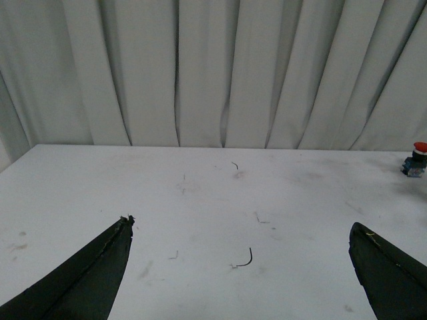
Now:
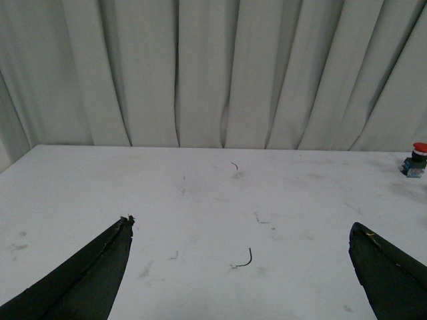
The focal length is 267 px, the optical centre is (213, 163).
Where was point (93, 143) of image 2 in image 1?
[93, 143]
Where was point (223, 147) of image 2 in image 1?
[223, 146]
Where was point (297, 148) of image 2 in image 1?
[297, 147]
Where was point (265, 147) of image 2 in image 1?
[266, 147]
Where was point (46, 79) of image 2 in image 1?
[46, 78]
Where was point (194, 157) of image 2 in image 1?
[194, 156]
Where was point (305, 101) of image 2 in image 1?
[305, 100]
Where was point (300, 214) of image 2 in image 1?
[300, 214]
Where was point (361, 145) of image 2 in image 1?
[361, 144]
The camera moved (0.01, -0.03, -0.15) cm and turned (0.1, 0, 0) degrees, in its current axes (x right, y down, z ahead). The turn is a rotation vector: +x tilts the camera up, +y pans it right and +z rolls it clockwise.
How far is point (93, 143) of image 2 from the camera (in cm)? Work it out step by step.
Match in image 1: (93, 143)
Lens distortion: small
Without the rotation = (93, 143) rotated by (-0.1, 0, 0) degrees = (93, 143)
Disparity in x = 93 - 93 = 0 px, too small to triangulate
Depth by eye ≈ 68.6 cm
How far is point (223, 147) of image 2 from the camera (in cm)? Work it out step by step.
Match in image 1: (223, 146)
Lens distortion: small
Without the rotation = (223, 146) rotated by (-0.1, 0, 0) degrees = (223, 146)
Disparity in y = 146 - 147 = -1 px, too small to triangulate
Depth by eye ≈ 70.5 cm
